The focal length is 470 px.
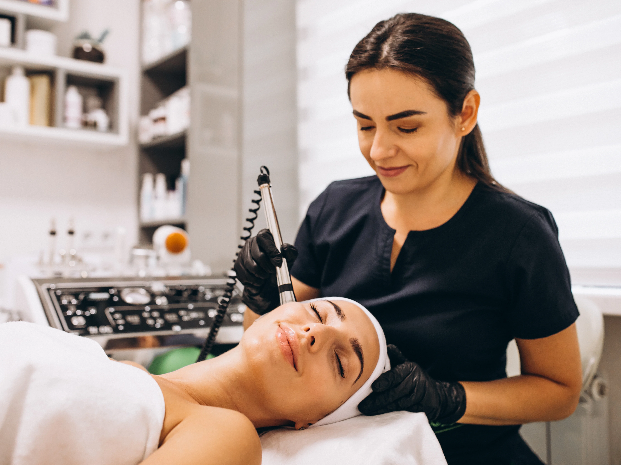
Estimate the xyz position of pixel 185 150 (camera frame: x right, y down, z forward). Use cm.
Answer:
(-79, -52, 296)

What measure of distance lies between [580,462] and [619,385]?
262mm

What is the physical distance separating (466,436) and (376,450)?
389mm

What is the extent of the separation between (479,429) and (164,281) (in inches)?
43.2

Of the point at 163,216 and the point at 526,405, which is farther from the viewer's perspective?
the point at 163,216

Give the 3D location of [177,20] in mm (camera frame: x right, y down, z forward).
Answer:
(-734, -1176, 2597)

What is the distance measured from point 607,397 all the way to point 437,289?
2.48ft

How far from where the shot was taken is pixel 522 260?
1.03 m

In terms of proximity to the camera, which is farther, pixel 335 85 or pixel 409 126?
pixel 335 85

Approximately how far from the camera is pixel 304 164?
231cm

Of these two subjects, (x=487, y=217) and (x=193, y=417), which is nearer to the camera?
(x=193, y=417)

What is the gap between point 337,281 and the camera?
1.23 metres

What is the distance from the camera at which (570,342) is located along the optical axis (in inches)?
40.9

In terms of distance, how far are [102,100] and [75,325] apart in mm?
1760

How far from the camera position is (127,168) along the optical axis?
2792 millimetres

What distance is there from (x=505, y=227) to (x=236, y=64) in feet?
5.32

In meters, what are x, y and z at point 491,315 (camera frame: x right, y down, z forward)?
(0.41, 0.19, 1.08)

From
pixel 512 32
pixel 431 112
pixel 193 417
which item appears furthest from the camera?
pixel 512 32

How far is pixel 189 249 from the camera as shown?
2.39 meters

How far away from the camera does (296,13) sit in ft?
7.75

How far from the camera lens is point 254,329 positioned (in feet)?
3.23

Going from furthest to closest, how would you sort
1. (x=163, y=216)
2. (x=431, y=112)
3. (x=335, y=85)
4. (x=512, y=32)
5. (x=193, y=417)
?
(x=163, y=216) → (x=335, y=85) → (x=512, y=32) → (x=431, y=112) → (x=193, y=417)

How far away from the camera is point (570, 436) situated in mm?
1359
